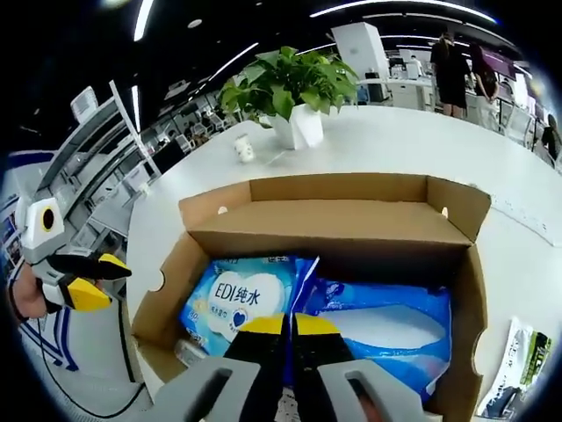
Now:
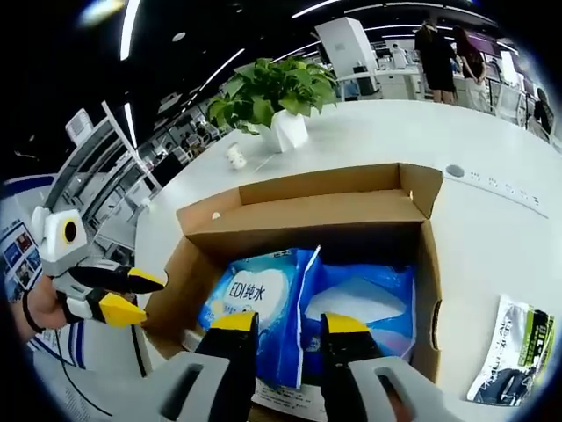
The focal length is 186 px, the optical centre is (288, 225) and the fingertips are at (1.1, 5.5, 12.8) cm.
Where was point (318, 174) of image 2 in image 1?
[341, 176]
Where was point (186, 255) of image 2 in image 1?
[187, 253]
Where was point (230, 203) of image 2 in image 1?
[239, 198]
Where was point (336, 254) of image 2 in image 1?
[356, 269]
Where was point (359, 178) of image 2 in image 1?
[385, 186]
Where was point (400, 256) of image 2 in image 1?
[435, 277]
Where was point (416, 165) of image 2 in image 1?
[453, 181]
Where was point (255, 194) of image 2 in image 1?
[267, 191]
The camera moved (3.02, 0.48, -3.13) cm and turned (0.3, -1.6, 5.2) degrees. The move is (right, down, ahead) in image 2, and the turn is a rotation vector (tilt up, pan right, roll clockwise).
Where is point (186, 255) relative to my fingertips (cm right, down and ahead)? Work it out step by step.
In image 1: (187, 253)
Lens distortion: too large to triangulate
Depth by eye ≈ 23.6 cm
Right of the camera ≈ -14.6 cm
Down from the camera ≈ 4.3 cm
Offset = (right, down, depth) - fingertips = (-14.6, 4.3, 23.6) - (1.1, 5.5, 12.8) = (-15.7, -1.2, 10.8) cm
Between the fingers? no
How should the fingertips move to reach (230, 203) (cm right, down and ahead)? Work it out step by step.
In image 1: (239, 198)
Lens distortion: too large to triangulate
Depth by eye ≈ 33.6 cm
Right of the camera ≈ -10.9 cm
Down from the camera ≈ -4.1 cm
Offset = (right, down, depth) - fingertips = (-10.9, -4.1, 33.6) - (1.1, 5.5, 12.8) = (-12.0, -9.6, 20.8) cm
Between the fingers? no
